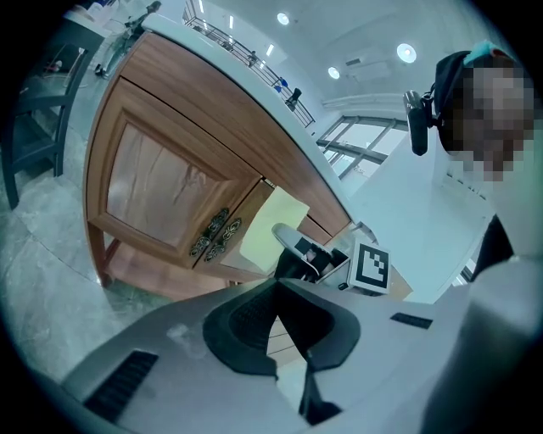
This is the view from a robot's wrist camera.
Question: Guess how far the doors @ (161, 178) is from the lens.
Answer: 15.8 cm

Question: Measure how much further back the surface at (254, 186) is relative to the surface at (266, 140).
Answer: 3.5 cm

Question: depth from camera for the surface at (380, 130)
Answer: 286.3 cm

Question: Is the surface at (164, 157) nearer to the point the photo was taken from than the surface at (354, 149)?
Answer: Yes

Question: Checking: how far is the surface at (351, 108) from my camera right now?
Answer: 374.5 cm

